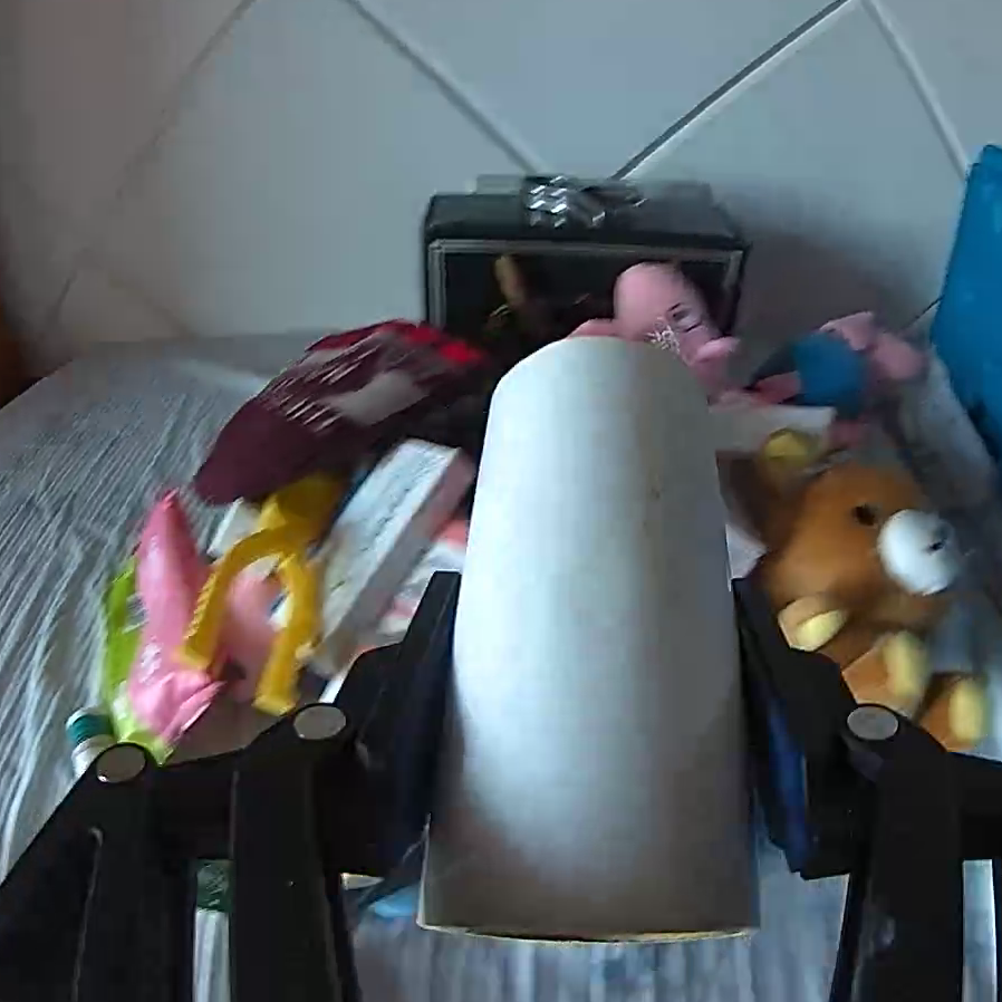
Does the width of the white paper roll exceed 0.06 m? (Y/N)
Answer: N
Based on this photo, what's the distance between the brown teddy bear at pixel (870, 579) and the black tin case at pixel (586, 267)?
Answer: Approximately 0.342 m
